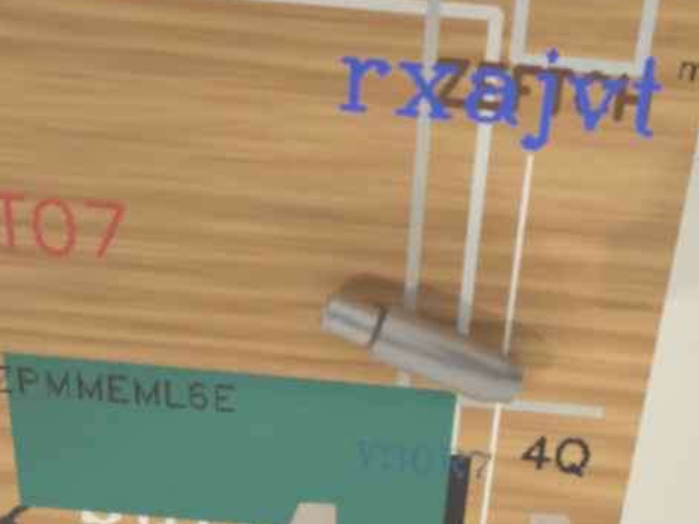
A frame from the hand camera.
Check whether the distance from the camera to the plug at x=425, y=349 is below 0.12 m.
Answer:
no
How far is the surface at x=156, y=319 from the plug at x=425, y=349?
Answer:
Roughly 6.7 cm.
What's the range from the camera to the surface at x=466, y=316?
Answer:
Somewhere near 18.3 cm.
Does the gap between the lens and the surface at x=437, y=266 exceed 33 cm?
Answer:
no
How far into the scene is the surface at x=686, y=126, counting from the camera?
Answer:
The depth is 16.2 cm.
